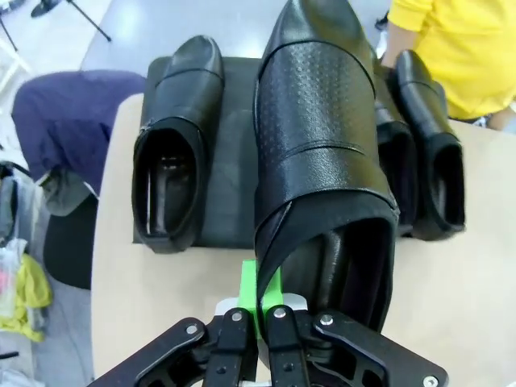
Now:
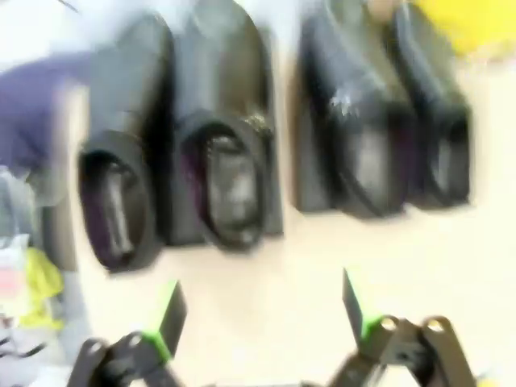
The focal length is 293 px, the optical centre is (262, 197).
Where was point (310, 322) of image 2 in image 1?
hidden
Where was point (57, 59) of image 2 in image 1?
[103, 74]
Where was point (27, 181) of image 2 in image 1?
[41, 185]
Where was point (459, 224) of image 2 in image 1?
[451, 266]
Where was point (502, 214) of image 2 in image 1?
[493, 261]
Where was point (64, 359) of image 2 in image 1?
[34, 374]
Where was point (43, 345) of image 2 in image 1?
[17, 353]
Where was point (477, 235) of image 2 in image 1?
[469, 279]
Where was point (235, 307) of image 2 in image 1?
hidden
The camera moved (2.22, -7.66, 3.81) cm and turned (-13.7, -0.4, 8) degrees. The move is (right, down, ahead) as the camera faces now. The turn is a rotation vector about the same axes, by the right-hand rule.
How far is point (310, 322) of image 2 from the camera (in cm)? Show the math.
In image 1: hidden, so can't triangulate
Estimated depth ≈ 38.9 cm
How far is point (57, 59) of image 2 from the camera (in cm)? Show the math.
In image 1: (103, 74)
Lens distortion: too large to triangulate
Estimated depth ≈ 51.4 cm
